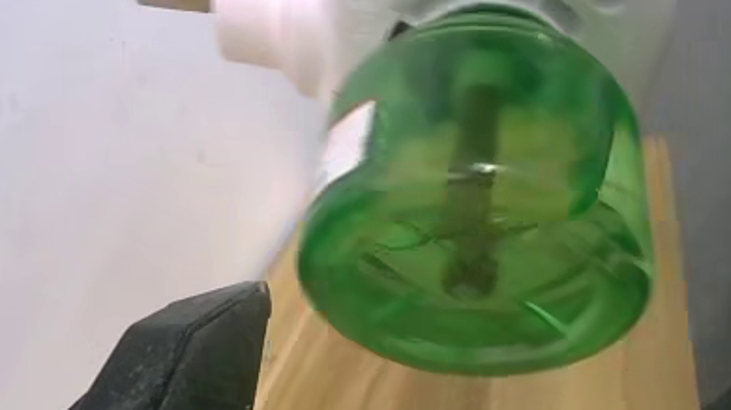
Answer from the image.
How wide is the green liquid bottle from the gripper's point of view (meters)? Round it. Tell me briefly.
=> The breadth of the green liquid bottle is about 0.04 meters.
